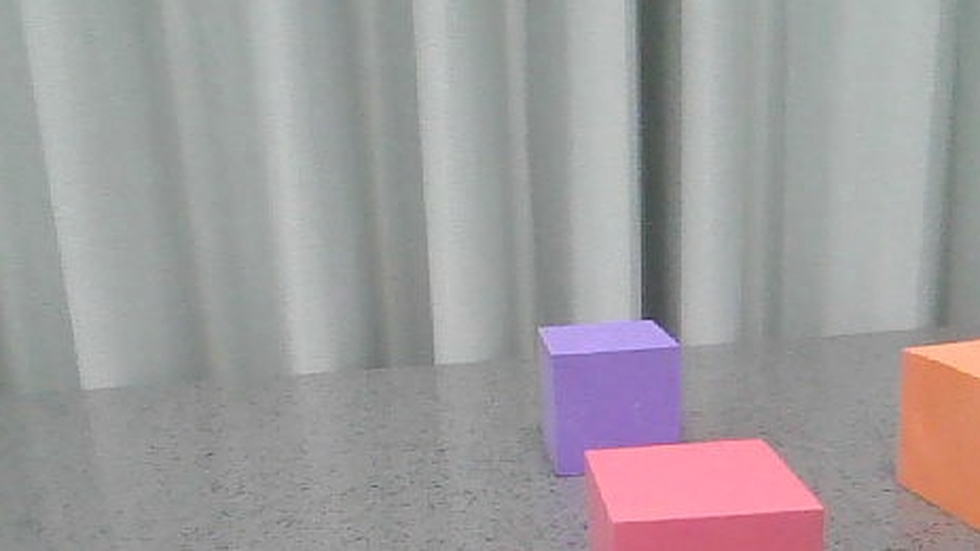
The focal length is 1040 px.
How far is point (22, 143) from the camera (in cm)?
66.3
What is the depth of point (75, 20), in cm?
63.2
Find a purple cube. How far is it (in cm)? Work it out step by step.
Position in the image: (608, 371)
Opposite edges: (541, 399), (681, 394)
Apparent size = sqrt((681 - 541)^2 + (399 - 394)^2) = 140 px
Real size: about 6.6 cm
Distance from the camera = focal length * real size / apparent size = 1040 * 6.6 / 140 = 49.0 cm
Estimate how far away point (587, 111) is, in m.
0.693
